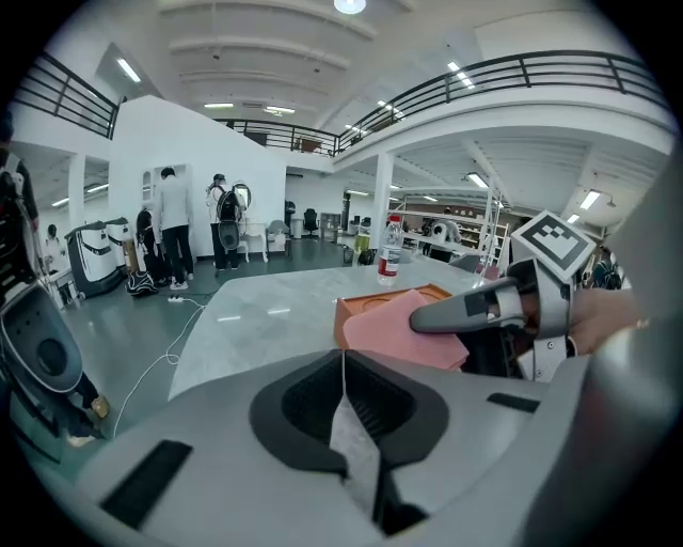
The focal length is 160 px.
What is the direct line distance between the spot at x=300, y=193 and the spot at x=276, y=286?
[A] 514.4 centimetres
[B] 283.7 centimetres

A

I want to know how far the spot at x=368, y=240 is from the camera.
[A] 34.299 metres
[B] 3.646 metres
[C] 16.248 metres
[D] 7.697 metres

B

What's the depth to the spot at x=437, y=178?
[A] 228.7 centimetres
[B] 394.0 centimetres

B

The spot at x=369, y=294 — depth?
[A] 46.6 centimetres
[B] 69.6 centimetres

A

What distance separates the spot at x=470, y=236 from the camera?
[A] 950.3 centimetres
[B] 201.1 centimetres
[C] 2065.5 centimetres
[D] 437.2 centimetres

D

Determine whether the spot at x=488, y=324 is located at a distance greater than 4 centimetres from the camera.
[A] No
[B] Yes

B

